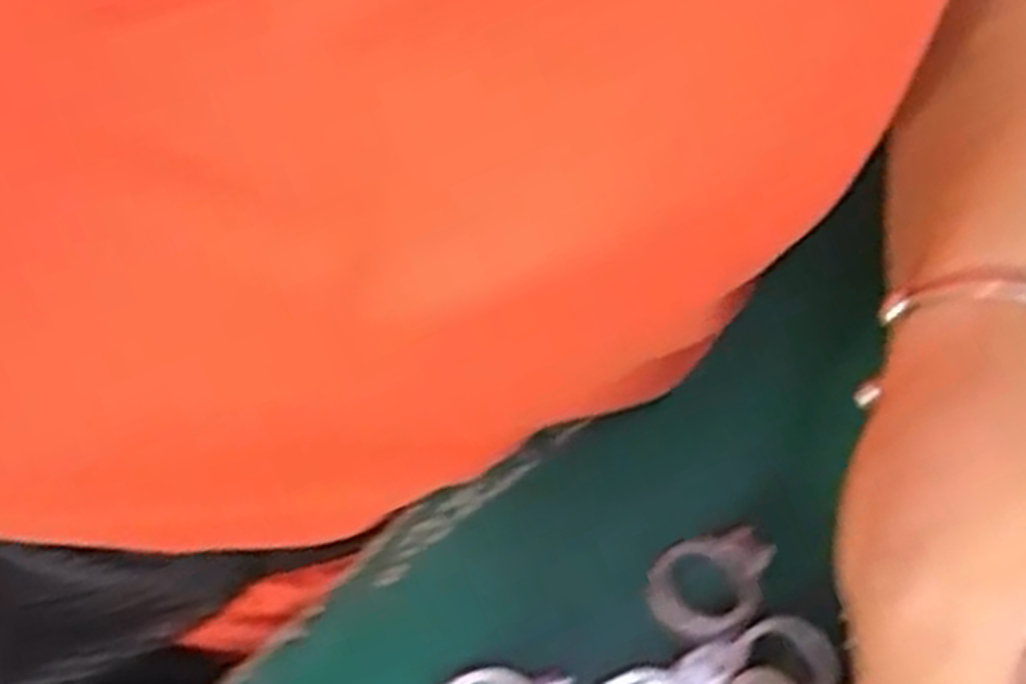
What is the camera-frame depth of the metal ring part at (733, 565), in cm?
30.8
